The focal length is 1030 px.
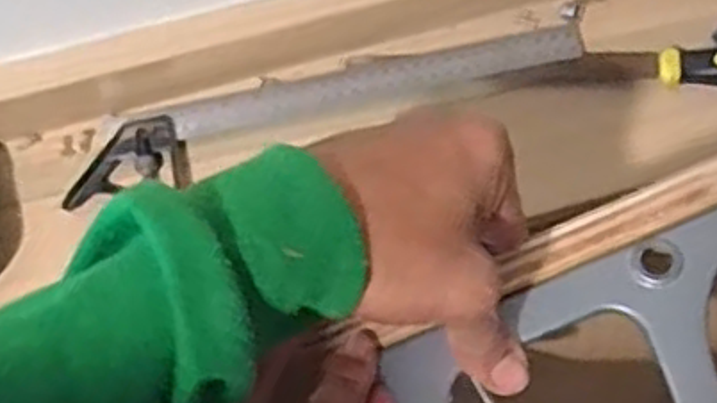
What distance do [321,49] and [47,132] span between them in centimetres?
18.0

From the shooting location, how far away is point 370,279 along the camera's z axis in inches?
13.83

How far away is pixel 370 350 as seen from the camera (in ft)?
1.374

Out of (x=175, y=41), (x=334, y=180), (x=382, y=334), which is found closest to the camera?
(x=334, y=180)

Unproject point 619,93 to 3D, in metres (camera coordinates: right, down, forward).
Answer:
(0.169, -0.070, 0.653)

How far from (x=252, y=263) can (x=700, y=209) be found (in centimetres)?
20.9

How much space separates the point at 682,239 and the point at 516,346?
8.8 cm

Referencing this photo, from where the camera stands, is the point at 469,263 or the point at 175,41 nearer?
the point at 469,263

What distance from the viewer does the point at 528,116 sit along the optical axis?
64.9 centimetres

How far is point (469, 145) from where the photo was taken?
0.375m

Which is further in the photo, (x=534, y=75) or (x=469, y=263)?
(x=534, y=75)

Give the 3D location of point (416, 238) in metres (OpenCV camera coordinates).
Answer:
(0.020, 0.012, 0.349)

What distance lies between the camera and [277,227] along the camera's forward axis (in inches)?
13.20

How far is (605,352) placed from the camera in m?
0.510

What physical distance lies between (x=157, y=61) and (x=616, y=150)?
288 mm

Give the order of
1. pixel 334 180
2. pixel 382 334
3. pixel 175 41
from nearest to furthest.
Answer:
pixel 334 180, pixel 382 334, pixel 175 41

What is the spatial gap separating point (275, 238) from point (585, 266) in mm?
156

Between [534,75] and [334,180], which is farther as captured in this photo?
[534,75]

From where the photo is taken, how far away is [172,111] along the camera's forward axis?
0.678 m

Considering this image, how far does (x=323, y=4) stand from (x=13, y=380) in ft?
1.330

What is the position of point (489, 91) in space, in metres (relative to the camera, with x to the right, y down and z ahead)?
(0.085, -0.071, 0.662)

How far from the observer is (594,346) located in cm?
51.0

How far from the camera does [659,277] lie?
0.424 meters
